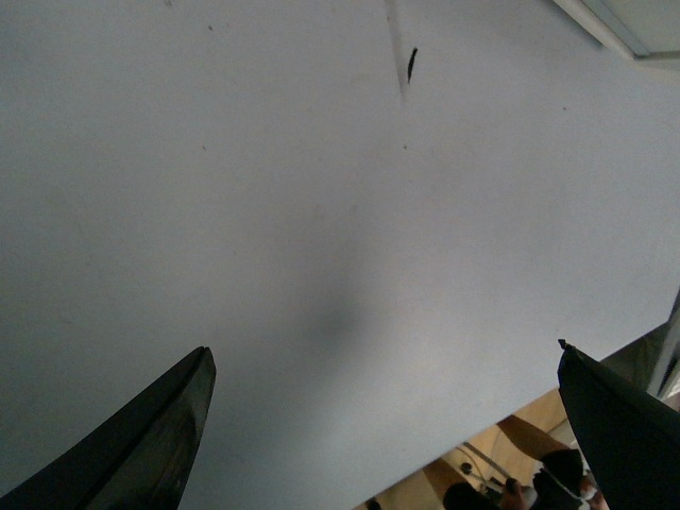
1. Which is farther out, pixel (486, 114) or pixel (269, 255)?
pixel (486, 114)
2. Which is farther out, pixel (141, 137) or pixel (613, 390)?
pixel (141, 137)
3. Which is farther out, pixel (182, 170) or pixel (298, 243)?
pixel (298, 243)
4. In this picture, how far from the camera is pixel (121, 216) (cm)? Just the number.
12.2
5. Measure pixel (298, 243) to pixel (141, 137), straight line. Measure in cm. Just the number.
6.7
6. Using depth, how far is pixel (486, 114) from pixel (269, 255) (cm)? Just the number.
14.1
